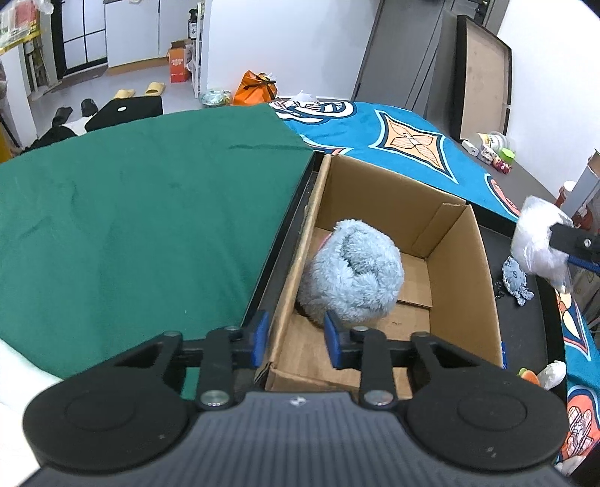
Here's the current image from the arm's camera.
Which one is closer to the lens, pixel <447, 118> or pixel <411, 205>, in this image? Answer: pixel <411, 205>
What's the as-the-crow-flies distance from pixel <269, 81> to pixel <417, 315> (mm)? Digits only. Answer: 1266
Please tell me whether pixel <417, 315> or pixel <310, 66> is farther from the camera. Answer: pixel <310, 66>
